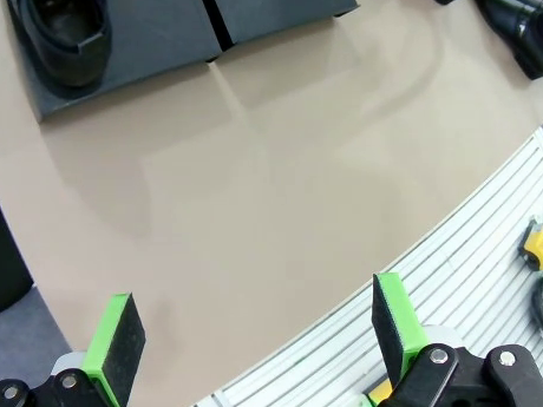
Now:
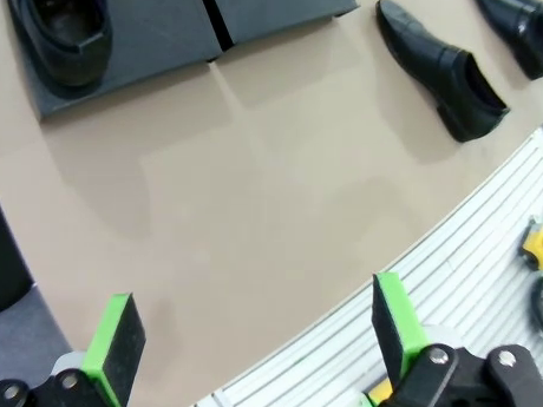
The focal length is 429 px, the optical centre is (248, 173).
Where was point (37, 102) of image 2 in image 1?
[36, 102]
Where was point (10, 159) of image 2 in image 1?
[9, 160]
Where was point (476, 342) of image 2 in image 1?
[476, 342]
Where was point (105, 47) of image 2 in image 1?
[105, 47]
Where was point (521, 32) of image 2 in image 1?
[521, 32]
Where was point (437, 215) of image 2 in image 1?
[437, 215]
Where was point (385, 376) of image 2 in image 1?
[385, 377]
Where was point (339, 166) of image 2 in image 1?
[339, 167]
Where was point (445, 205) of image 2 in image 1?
[446, 206]
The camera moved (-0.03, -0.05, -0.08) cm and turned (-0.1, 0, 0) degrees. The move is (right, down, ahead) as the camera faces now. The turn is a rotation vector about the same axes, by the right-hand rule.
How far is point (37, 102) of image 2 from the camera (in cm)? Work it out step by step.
Same point in image 1: (36, 102)
Lens distortion: too large to triangulate
Depth by eye ≈ 39.8 cm
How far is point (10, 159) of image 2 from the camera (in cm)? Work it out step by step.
Same point in image 1: (9, 160)
Lens distortion: too large to triangulate
Depth by eye ≈ 43.3 cm
